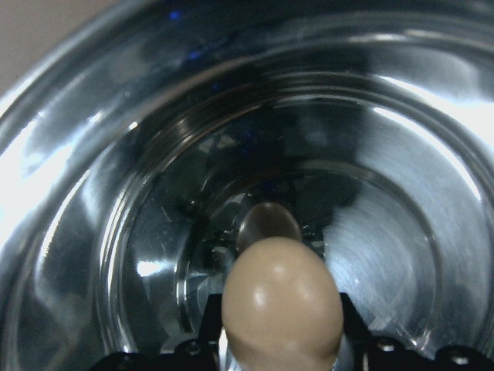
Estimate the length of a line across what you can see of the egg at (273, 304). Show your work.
Actual size ≈ 4.4 cm
Edge pixels: (222, 304), (341, 304)
Apparent size = 341 - 222 = 119 px
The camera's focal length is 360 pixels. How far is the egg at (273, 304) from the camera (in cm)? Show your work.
Distance from the camera = focal length * actual size / apparent size = 360 * 4.4 / 119 = 13.3 cm
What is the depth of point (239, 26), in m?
0.186
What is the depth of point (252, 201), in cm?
25.6
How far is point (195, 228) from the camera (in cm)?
25.4
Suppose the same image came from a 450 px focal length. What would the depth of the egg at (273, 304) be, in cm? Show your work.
Distance from the camera = focal length * actual size / apparent size = 450 * 4.4 / 119 = 16.6 cm
